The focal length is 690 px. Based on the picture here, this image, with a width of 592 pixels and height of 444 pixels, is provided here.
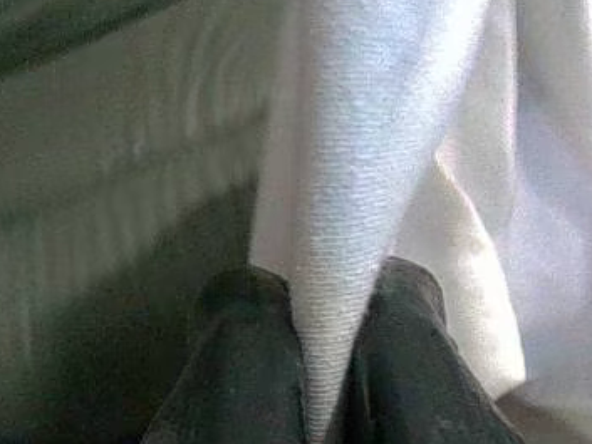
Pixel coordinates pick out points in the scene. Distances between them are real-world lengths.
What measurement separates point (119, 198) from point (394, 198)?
53.9cm

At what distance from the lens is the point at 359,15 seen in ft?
0.21

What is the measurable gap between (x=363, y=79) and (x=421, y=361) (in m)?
0.03

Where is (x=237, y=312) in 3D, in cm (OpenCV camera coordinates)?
(-0.6, 0.9, 6.8)

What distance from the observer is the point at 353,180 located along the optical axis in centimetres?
6.7

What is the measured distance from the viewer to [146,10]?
0.80 meters

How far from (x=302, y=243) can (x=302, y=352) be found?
1.1 centimetres

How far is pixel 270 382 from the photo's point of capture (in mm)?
62

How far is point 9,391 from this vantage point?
50.0 cm

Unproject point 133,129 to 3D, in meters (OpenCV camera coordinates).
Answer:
(-0.156, -0.088, 0.647)

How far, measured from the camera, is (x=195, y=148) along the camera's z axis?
611mm

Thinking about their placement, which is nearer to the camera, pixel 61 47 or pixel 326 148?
pixel 326 148

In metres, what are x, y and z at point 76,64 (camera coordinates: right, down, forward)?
(-0.249, -0.178, 0.764)

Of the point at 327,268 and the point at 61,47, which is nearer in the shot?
the point at 327,268

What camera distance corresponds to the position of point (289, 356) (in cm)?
6.5

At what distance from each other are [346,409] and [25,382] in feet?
1.62

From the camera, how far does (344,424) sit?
69 mm

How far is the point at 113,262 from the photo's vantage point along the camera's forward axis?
20.94 inches
